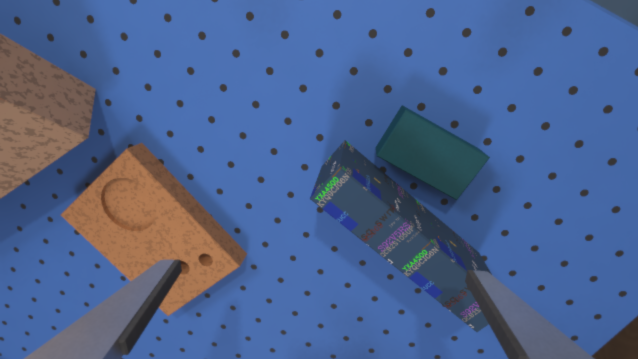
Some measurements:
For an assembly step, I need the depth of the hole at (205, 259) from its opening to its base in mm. approximately 6 mm
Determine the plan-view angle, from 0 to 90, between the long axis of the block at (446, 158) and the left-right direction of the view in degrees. approximately 28°
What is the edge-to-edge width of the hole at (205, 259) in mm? approximately 9 mm
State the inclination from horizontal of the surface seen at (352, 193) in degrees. approximately 0°
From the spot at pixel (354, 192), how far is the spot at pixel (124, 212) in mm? approximately 149 mm
